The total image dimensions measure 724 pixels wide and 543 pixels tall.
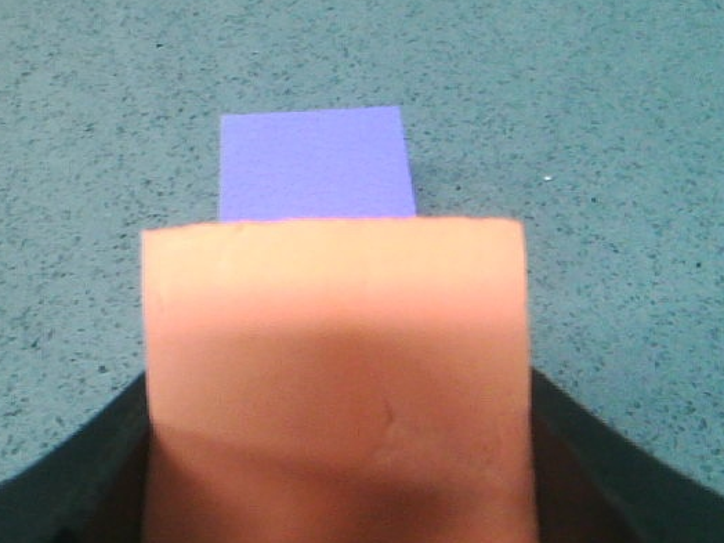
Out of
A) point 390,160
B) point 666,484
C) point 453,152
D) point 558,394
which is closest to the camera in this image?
point 666,484

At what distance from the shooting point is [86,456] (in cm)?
8.4

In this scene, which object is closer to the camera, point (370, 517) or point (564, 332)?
point (370, 517)

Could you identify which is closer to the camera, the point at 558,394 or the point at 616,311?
the point at 558,394

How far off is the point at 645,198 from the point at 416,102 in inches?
4.17

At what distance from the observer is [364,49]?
1.063 ft

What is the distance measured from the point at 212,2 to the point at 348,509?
30.4 cm

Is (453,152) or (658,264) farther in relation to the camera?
(453,152)

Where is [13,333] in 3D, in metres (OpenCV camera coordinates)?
(-0.128, 0.023, 0.248)

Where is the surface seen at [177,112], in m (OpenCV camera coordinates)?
(-0.083, -0.072, 0.302)

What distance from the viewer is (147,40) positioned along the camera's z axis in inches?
12.72

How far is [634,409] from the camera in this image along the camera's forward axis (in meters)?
0.242

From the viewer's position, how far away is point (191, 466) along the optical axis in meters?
0.094

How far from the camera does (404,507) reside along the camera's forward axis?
0.313 ft

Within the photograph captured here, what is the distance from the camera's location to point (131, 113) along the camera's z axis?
301 millimetres

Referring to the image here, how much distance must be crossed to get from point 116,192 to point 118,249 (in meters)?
0.028

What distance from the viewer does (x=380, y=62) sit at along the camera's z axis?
1.048 feet

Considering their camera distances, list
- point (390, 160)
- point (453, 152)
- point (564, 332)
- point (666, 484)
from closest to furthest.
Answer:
1. point (666, 484)
2. point (390, 160)
3. point (564, 332)
4. point (453, 152)

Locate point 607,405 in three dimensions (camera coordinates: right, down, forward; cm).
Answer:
(8.5, 4.6, 24.2)

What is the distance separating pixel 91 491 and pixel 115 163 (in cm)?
23.4

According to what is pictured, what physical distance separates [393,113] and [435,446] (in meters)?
0.152

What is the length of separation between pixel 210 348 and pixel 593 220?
22.0 centimetres

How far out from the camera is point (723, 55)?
32.8 centimetres
